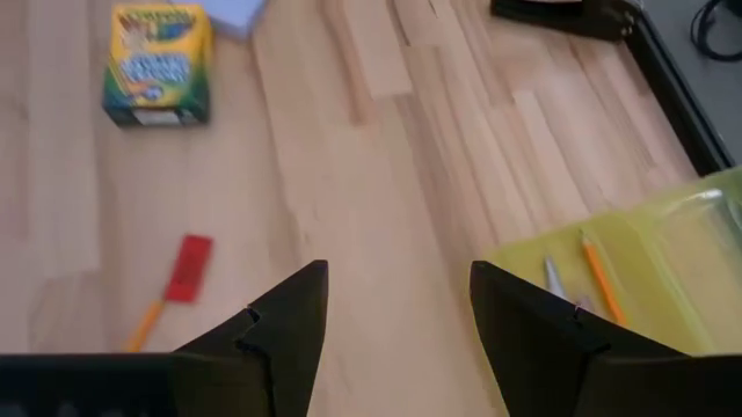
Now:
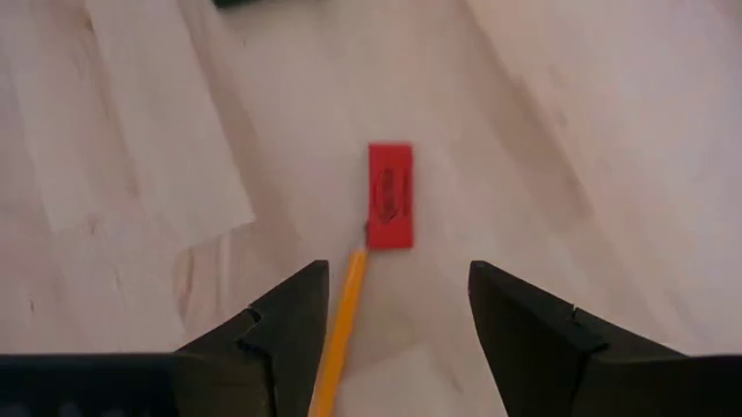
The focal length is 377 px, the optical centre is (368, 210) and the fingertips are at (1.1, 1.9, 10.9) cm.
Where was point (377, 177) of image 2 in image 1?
[184, 256]
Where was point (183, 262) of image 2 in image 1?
[42, 288]
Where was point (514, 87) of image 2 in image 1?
[288, 213]
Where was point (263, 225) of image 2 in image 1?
[104, 273]
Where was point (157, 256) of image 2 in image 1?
[26, 281]
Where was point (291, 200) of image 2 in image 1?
[126, 261]
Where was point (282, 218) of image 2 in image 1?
[117, 271]
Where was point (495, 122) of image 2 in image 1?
[268, 234]
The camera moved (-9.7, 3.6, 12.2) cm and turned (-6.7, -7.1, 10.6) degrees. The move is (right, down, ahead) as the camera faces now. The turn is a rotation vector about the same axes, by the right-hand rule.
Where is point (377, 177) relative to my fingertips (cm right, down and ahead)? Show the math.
In image 1: (184, 256)
Lens distortion: small
Without the rotation = (184, 256) rotated by (6.7, 7.1, -10.6) degrees = (247, 238)
Parallax in x = 247 - 377 = -130 px
Pixels from centre = 247 - 368 = -121 px
Depth = (focal length * move right - pixels from centre * move ahead) / parallax = (377 * (-9.7) - (-121) * 12.2) / (-130) = (-3656.9 - (-1476.2)) / (-130) = -2180.7 / (-130) = 16.8 cm
Right of the camera = (x - centre x) * depth / focal length = (377 - 368) * 16.8 / 377 = 0.4 cm
Down from the camera = (y - centre y) * depth / focal length = (177 - 210) * 16.8 / 377 = -1.5 cm
Offset = (right, down, depth) - fingertips = (0.4, -1.5, 16.8) - (1.1, 1.9, 10.9) = (-0.7, -3.4, 5.9) cm
Between the fingers? no
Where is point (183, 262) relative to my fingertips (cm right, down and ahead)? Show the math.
In image 1: (42, 288)
Lens distortion: too large to triangulate
Estimated depth: about 16.3 cm
Right of the camera = (x - centre x) * depth / focal length = (183 - 368) * 16.3 / 377 = -8.0 cm
Down from the camera = (y - centre y) * depth / focal length = (262 - 210) * 16.3 / 377 = 2.2 cm
Offset = (right, down, depth) - fingertips = (-8.0, 2.2, 16.3) - (1.1, 1.9, 10.9) = (-9.1, 0.3, 5.4) cm
Between the fingers? no
